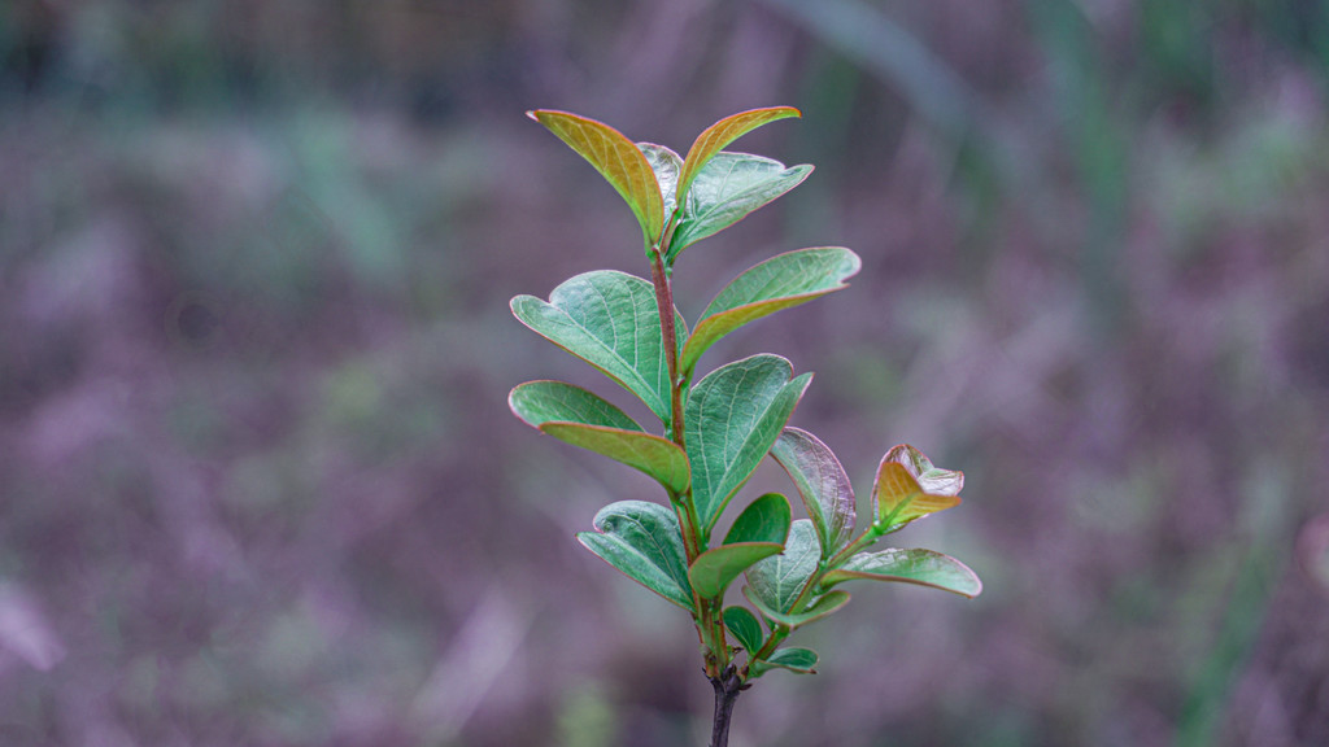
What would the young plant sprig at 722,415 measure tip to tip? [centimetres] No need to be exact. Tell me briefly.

Roughly 15 cm.

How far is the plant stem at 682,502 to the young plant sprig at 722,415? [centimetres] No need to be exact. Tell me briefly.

That's roughly 3 cm.

